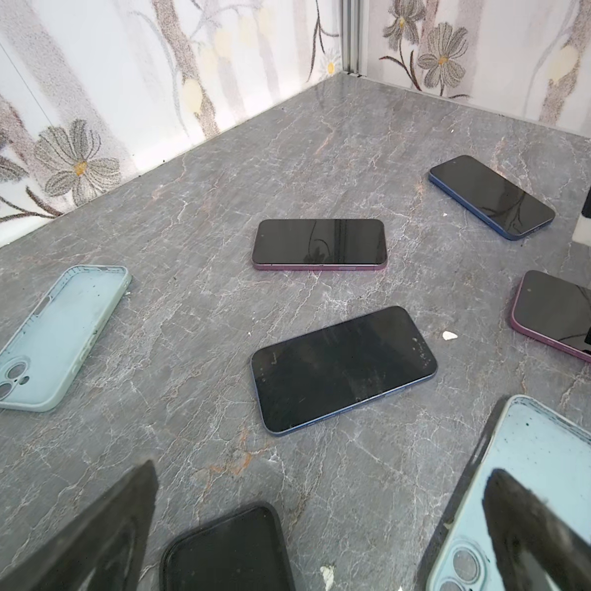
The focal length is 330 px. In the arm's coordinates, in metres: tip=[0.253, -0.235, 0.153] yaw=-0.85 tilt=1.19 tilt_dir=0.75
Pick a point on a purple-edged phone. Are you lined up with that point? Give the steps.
Purple-edged phone: pixel (296, 245)
Where the gripper would land, going straight down: (332, 548)
Error right in the image ≈ -0.028 m
Error up in the image ≈ 0.254 m
Image right, in the arm's axes = (cos(yaw), sin(yaw)) = (cos(-0.85), sin(-0.85)) = (0.660, -0.751)
Image up, in the arm's axes = (-sin(yaw), cos(yaw)) = (0.751, 0.660)
Move = error right * image right + error up * image up = -0.028 * (0.660, -0.751) + 0.254 * (0.751, 0.660) = (0.172, 0.189) m
Goal = tip + move = (0.253, -0.235) + (0.172, 0.189) = (0.425, -0.046) m
Distance to move = sqrt(0.172^2 + 0.189^2) = 0.256 m
Lined up (within 0.02 m)? 0.256 >= 0.02, so no
